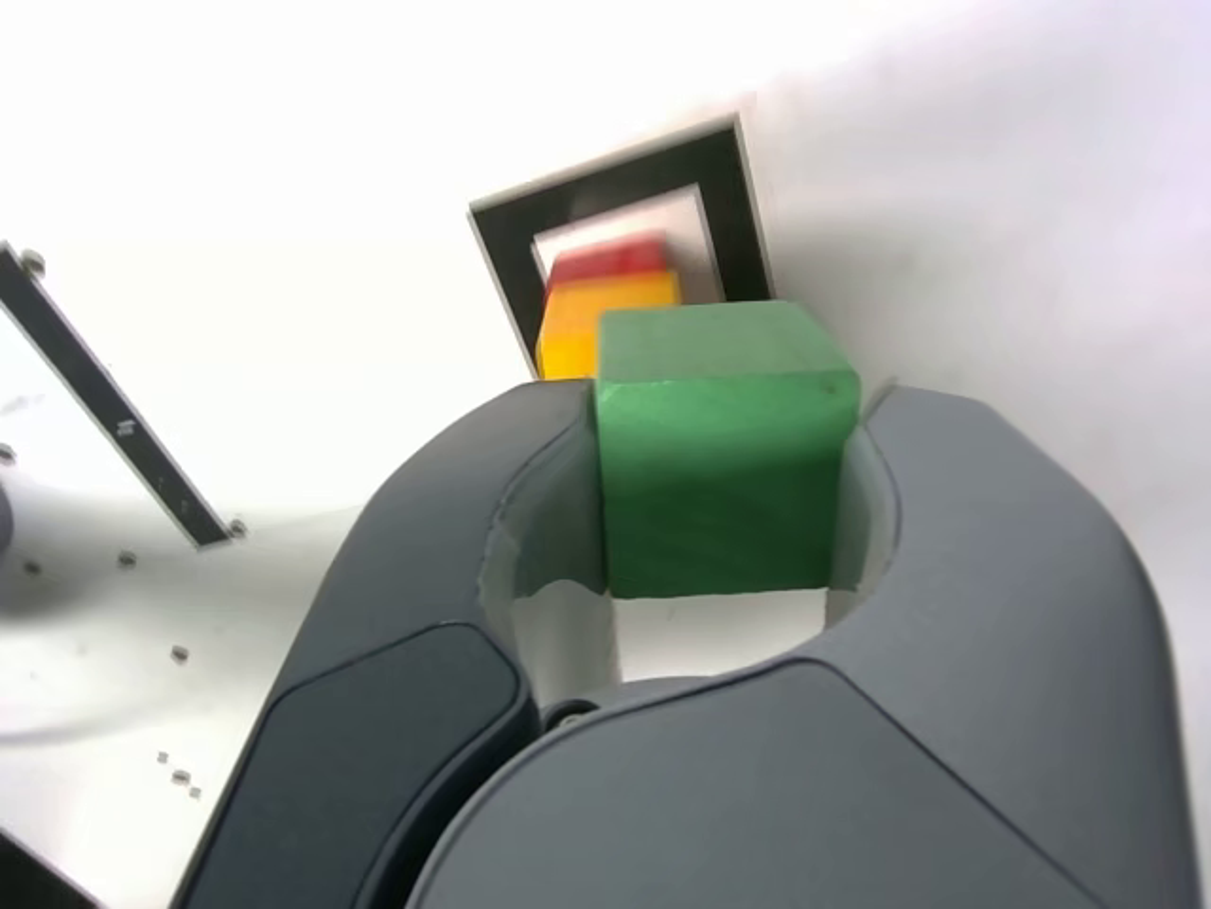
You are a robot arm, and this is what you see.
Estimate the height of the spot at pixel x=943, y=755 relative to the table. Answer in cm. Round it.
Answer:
It's 23 cm up.
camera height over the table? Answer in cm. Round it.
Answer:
The camera is at 27 cm.
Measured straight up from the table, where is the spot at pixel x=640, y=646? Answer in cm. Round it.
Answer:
Its height is 0 cm.
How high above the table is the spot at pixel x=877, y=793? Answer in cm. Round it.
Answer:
It's 24 cm up.
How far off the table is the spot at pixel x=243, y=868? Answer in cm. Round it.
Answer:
It's 24 cm up.
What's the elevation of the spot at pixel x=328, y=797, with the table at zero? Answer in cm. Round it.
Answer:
Its height is 23 cm.
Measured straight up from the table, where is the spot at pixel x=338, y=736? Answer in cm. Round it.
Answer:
Its height is 23 cm.
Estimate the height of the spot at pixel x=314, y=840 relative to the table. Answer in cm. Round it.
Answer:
Its height is 24 cm.
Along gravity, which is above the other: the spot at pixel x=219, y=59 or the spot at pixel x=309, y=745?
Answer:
The spot at pixel x=309, y=745 is higher.
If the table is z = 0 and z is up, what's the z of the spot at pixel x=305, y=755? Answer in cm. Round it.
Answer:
It's 23 cm up.
